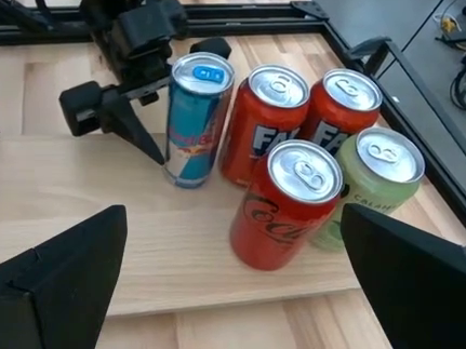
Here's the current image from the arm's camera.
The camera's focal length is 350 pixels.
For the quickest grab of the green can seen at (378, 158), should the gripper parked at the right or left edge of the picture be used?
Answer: right
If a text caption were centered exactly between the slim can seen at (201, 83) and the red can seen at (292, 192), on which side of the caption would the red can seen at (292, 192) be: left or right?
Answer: right
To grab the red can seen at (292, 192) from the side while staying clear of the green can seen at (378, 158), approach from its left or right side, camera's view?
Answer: left
